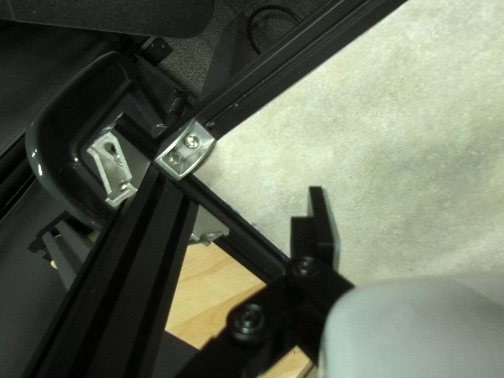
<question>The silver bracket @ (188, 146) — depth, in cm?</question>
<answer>~22.6 centimeters</answer>
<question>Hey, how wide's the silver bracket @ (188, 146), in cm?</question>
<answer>~2.3 centimeters</answer>
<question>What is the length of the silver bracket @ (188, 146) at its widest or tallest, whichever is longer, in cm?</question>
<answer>~3.4 centimeters</answer>
